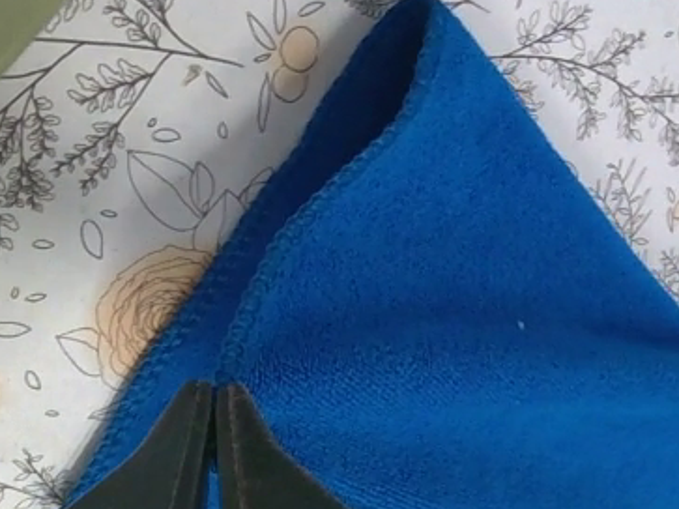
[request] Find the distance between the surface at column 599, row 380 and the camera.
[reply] 27.7 centimeters
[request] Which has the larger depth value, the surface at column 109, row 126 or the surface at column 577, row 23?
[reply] The surface at column 577, row 23
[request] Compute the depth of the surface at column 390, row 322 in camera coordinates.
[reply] 22.4 centimeters
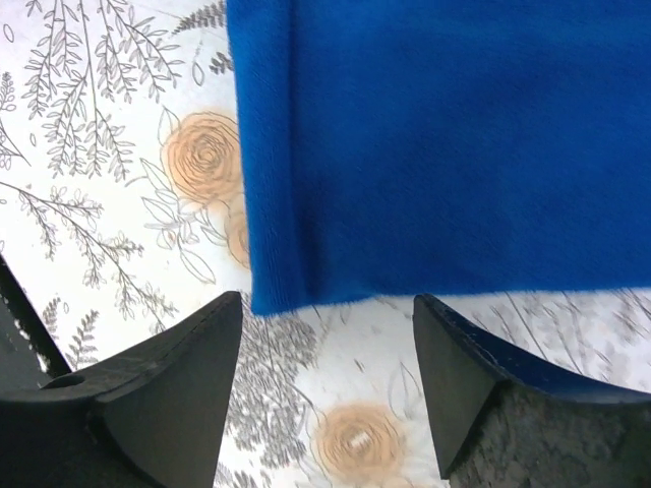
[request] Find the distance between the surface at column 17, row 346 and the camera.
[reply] 21.5 centimeters
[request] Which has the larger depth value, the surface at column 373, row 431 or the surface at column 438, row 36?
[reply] The surface at column 373, row 431
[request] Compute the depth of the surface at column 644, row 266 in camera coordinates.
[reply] 17.2 centimeters
